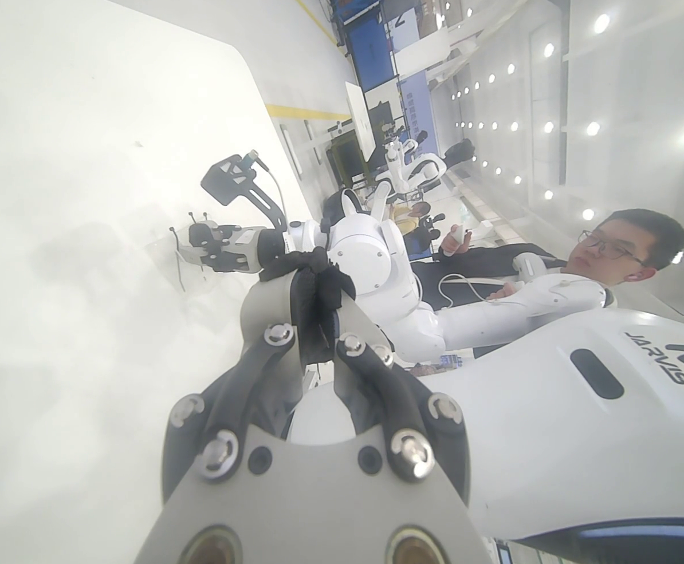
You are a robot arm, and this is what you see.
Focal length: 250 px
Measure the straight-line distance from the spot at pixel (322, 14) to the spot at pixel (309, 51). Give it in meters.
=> 1.70
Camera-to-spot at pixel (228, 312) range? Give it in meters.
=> 0.43
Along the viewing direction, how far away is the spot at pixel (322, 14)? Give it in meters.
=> 4.31
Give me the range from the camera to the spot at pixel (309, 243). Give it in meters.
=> 0.31
